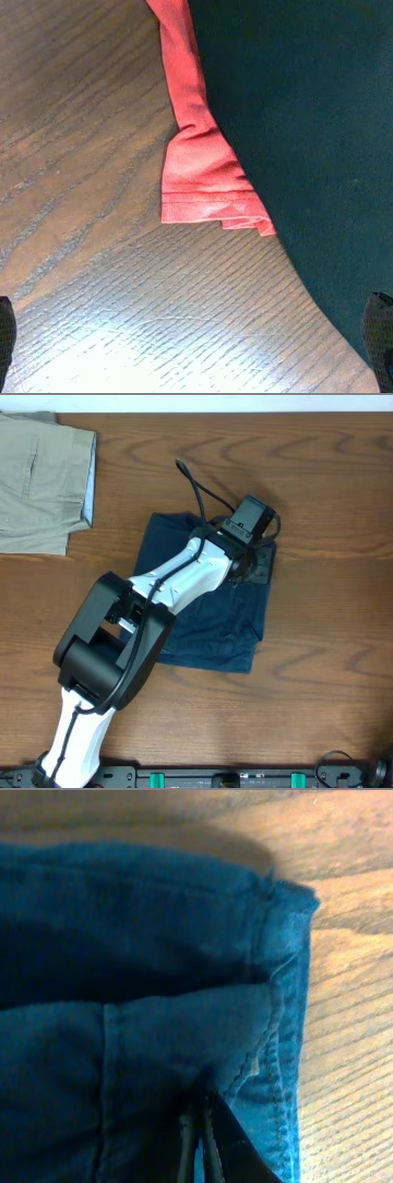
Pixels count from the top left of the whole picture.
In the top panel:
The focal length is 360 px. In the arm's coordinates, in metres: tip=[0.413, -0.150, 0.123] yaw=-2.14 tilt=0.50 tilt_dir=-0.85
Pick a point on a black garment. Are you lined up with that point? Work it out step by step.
Black garment: at (386, 142)
Where the gripper would land: (155, 259)
Error right in the picture ≈ 0.156 m
Error up in the picture ≈ 0.079 m
Picture right, in the arm's axes = (cos(yaw), sin(yaw)) = (cos(-2.14), sin(-2.14)) = (-0.539, -0.842)
Picture up, in the arm's axes = (-sin(yaw), cos(yaw)) = (0.842, -0.539)
Move = error right × picture right + error up × picture up = 0.156 × (-0.539, -0.842) + 0.079 × (0.842, -0.539) = (-0.018, -0.174) m
New position = tip + move = (0.413, -0.150) + (-0.018, -0.174) = (0.395, -0.324) m
Distance to move = √((-0.018)² + (-0.174)²) = 0.175 m
Lined up (within 0.02 m)? 0.175 ≥ 0.02, so no
